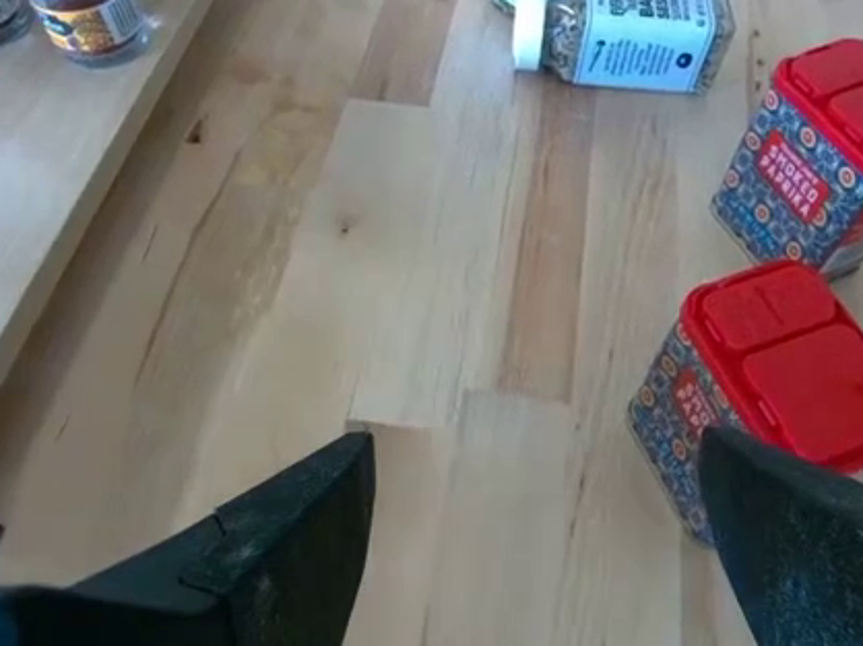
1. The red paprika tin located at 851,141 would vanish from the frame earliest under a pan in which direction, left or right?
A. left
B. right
A
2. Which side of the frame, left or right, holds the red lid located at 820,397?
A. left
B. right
B
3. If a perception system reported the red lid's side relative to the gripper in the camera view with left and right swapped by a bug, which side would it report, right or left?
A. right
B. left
B
